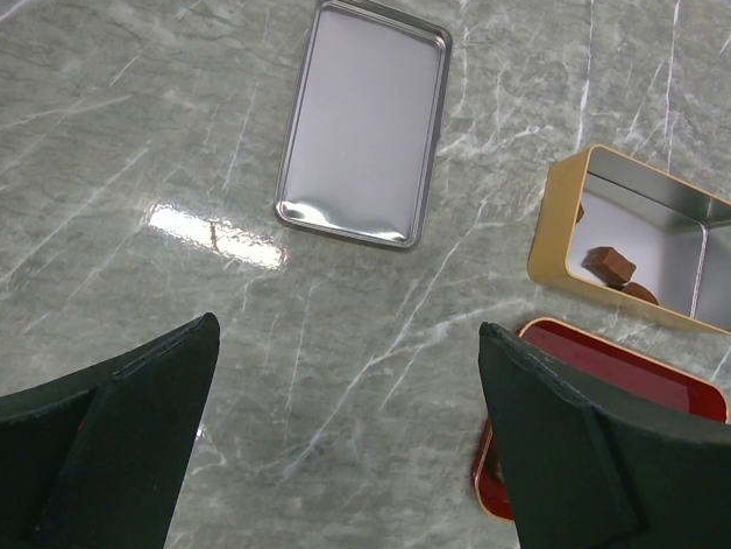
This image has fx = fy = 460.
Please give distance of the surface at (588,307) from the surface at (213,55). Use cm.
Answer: 38.3
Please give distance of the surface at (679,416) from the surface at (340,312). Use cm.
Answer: 29.0
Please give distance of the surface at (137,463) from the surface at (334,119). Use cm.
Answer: 31.4
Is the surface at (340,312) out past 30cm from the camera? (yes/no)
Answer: yes
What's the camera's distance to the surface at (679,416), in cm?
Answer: 7.6
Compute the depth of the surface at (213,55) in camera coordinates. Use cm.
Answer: 34.5
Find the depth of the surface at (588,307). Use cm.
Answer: 41.7
